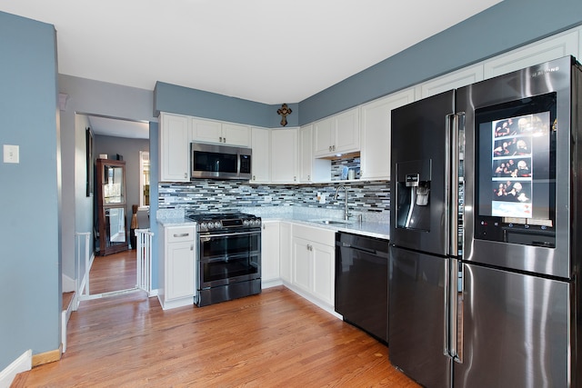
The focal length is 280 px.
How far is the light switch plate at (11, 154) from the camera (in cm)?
190.7
